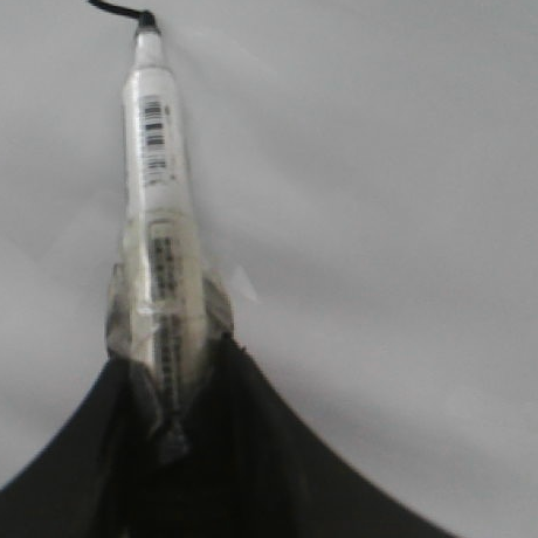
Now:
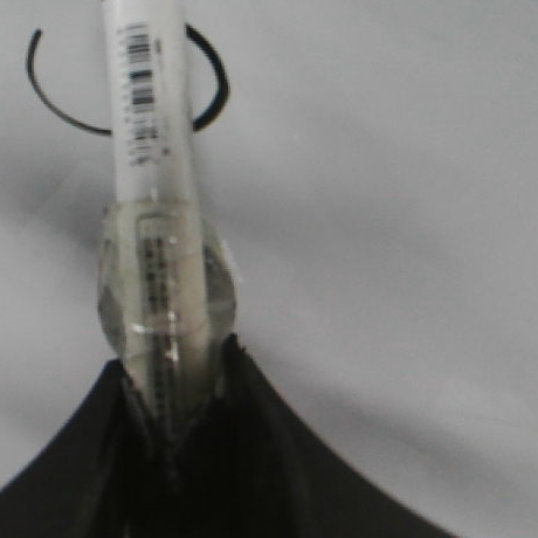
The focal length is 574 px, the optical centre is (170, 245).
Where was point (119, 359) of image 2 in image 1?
moved
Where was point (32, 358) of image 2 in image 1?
[70, 337]
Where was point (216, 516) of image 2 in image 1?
on the gripper
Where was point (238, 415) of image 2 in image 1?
on the gripper
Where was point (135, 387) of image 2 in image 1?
on the gripper
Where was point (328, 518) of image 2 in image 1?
on the gripper
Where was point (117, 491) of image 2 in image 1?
on the gripper
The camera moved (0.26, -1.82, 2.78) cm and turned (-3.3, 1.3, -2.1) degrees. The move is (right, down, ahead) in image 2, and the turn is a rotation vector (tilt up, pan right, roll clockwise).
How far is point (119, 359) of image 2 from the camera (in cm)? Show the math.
Match in image 1: it moved, so can't triangulate
Estimated depth ≈ 11.0 cm
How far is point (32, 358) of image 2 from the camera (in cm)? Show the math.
Match in image 1: (70, 337)
Lens distortion: small
With the camera's turn undone = (70, 337) rotated by (3.3, -1.3, 2.1) degrees = (55, 300)
Parallax in y = 300 - 358 = -58 px
Pixels from centre = 300 - 245 = 55 px
Depth = (focal length * move down - pixels from centre * move ahead) / parallax = (574 * (-1.82) - 55 * 2.78) / (-58) = (-1044.68 - 152.9) / (-58) = -1197.58 / (-58) = 20.6 cm
